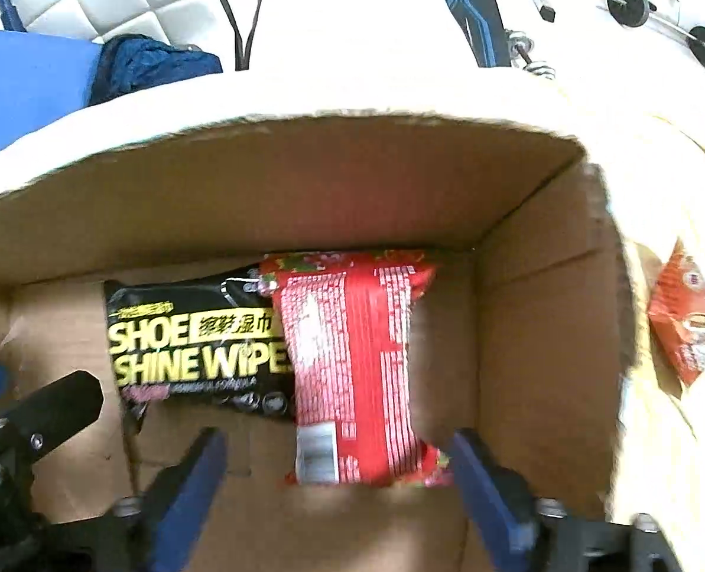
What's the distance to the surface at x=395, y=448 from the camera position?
It's about 126 mm away.
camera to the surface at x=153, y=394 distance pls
Depth: 137 mm.
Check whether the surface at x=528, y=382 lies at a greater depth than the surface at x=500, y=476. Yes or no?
Yes.
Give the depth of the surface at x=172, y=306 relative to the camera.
The camera is 141 mm from the surface at x=172, y=306.
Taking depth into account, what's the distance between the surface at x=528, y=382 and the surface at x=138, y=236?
Around 134 mm, point to point.
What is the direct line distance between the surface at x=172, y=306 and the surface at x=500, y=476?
That's roughly 137 mm.
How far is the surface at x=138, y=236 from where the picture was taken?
It's about 105 mm away.
